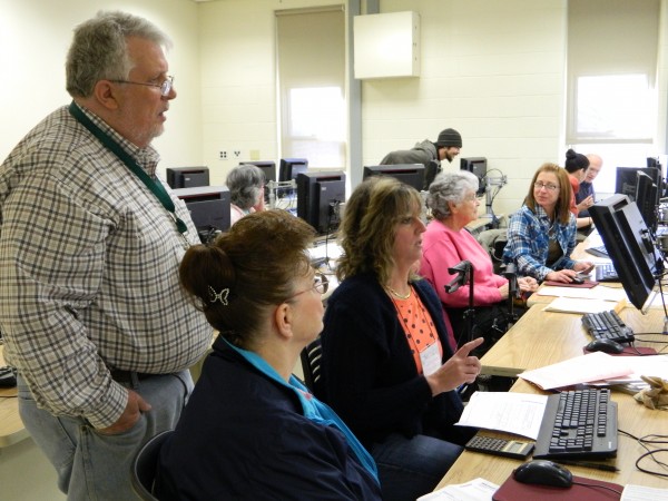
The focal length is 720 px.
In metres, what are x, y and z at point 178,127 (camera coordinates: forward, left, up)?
(8.52, 1.83, 1.45)

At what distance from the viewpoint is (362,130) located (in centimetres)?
831

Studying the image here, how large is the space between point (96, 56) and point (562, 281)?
8.83 ft

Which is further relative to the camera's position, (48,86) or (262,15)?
(262,15)

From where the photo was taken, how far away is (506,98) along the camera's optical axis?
7625mm

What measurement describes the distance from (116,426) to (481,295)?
235cm

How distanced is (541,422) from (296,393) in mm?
799

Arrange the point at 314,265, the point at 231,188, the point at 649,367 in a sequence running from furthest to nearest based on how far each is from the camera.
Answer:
the point at 231,188 > the point at 649,367 > the point at 314,265

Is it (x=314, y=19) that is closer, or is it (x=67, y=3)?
(x=67, y=3)

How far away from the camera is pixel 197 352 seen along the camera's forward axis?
1794mm

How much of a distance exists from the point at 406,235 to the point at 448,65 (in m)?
6.00

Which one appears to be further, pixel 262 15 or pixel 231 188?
pixel 262 15

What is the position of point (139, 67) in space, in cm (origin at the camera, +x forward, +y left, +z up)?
(173, 47, 44)

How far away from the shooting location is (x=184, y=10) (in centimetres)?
857

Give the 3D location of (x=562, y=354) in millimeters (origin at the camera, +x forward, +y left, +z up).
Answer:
(2393, -756, -344)

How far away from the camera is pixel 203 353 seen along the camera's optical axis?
185 cm

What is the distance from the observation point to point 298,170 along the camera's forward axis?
684cm

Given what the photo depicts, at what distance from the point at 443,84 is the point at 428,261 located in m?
4.89

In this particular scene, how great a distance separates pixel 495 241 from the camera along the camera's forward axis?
16.8ft

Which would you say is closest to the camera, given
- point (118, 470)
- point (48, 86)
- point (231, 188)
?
point (118, 470)

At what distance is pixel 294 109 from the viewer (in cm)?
869

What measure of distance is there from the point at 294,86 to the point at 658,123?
158 inches

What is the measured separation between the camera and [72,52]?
5.65 feet
